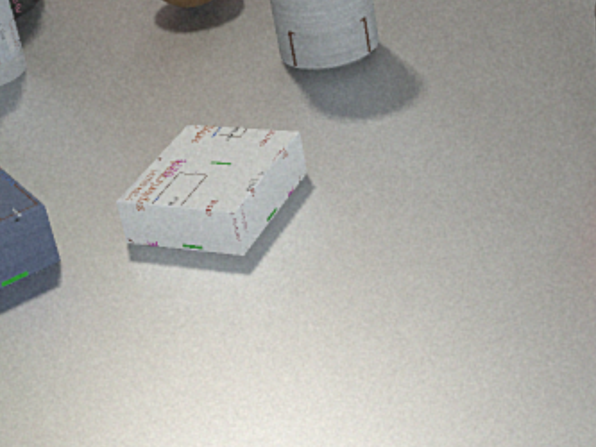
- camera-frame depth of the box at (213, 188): 76.8 cm
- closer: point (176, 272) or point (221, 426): point (221, 426)
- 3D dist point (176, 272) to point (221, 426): 13.4 cm
